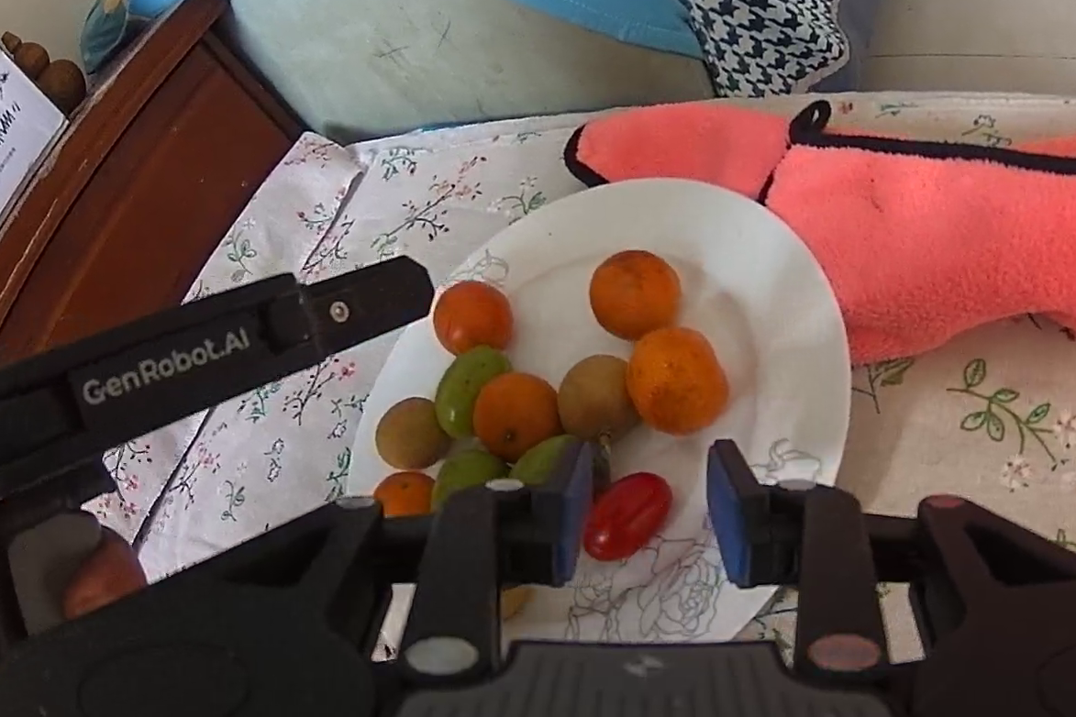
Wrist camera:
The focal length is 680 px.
I'd like to know the width of the tangerine seen at (x=674, y=375). I need it in meters.
Answer: The breadth of the tangerine seen at (x=674, y=375) is about 0.029 metres.
how far away is the white plate seen at (x=760, y=296) from the pink plush cloth seen at (x=934, y=238)
I need it in meters.
Answer: Straight-line distance, the pink plush cloth seen at (x=934, y=238) to the white plate seen at (x=760, y=296): 0.062 metres.
Which is at less depth: the pink plush cloth seen at (x=934, y=238) or the white plate?
Answer: Between the pink plush cloth seen at (x=934, y=238) and the white plate, the one that comes first in depth is the pink plush cloth.
Estimate the camera's range to the tangerine seen at (x=674, y=375). I need it in meters.
Answer: The range from the camera to the tangerine seen at (x=674, y=375) is 0.199 metres.
